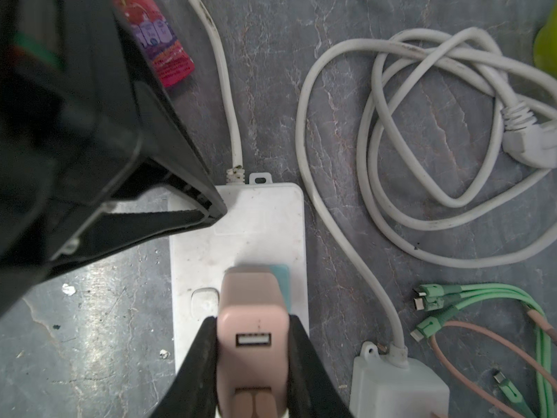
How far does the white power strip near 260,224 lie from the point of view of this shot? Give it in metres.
Maybe 0.131 metres.
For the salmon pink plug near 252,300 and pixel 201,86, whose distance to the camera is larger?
Probably pixel 201,86.
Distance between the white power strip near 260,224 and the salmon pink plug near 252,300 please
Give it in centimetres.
They're about 5.3 centimetres apart.
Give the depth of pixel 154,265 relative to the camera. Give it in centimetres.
Around 14.9 centimetres.
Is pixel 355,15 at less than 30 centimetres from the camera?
Yes.
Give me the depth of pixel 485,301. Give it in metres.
Somewhere near 0.208 metres.
